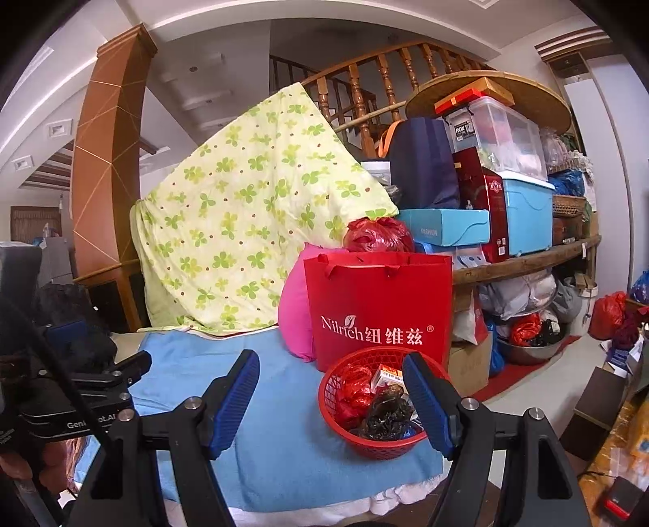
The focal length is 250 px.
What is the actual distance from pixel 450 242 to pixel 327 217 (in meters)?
0.494

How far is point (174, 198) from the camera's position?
123.3 cm

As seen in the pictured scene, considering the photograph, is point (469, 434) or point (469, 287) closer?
point (469, 434)

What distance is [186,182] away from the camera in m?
1.239

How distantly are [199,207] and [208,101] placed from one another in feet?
9.467

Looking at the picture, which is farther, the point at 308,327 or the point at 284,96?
the point at 284,96

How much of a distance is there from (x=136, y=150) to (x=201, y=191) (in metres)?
0.728

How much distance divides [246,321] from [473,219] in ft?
3.624

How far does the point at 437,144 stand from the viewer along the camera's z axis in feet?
2.415

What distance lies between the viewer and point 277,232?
123.5cm

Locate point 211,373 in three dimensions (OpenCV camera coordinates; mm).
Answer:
(-404, 309, 761)

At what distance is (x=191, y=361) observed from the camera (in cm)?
85.5

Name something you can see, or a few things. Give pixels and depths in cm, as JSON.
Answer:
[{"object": "crumpled black bag", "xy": [385, 413], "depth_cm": 35.7}]

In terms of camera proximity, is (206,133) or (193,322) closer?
(193,322)

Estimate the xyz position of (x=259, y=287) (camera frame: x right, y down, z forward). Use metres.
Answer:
(-0.372, 0.014, 1.318)

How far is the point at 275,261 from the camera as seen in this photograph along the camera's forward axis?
53.47 inches

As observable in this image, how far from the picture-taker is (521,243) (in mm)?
805

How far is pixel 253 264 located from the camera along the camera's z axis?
4.435 feet
